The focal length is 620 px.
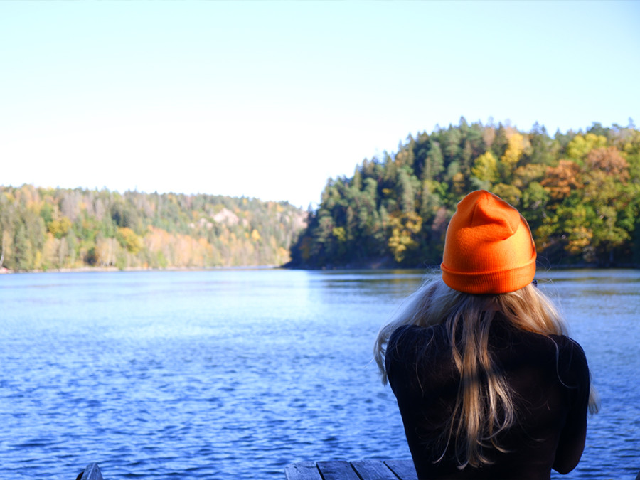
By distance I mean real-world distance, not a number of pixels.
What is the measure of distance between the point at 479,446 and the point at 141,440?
8.47 m

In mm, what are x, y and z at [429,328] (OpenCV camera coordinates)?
(285, 231, 1606)

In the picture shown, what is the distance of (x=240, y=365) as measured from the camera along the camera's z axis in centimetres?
1528

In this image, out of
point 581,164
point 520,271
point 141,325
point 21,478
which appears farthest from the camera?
point 581,164

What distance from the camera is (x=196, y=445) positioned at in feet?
28.9

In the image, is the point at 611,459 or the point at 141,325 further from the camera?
the point at 141,325

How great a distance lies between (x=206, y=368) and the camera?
1480 centimetres

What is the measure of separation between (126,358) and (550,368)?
16.4m

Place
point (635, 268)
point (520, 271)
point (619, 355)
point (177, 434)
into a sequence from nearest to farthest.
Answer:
point (520, 271) → point (177, 434) → point (619, 355) → point (635, 268)

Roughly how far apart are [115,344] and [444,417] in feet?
63.1

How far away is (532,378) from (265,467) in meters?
6.99

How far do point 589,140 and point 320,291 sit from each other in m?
49.7

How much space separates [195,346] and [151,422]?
870 centimetres

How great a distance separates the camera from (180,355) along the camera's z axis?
17.0 meters

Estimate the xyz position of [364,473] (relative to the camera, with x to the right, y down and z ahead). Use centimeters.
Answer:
(25, 129, 344)

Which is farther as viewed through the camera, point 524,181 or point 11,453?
point 524,181

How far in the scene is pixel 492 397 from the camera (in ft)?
4.99

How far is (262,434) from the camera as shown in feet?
30.4

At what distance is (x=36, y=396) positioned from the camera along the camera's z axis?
12.1 meters

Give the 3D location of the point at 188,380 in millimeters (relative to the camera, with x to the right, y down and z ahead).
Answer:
(-2860, 3053, 13492)

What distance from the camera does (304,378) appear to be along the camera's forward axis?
43.9 feet

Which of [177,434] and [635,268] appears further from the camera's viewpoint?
[635,268]

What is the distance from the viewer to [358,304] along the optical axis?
3141 cm
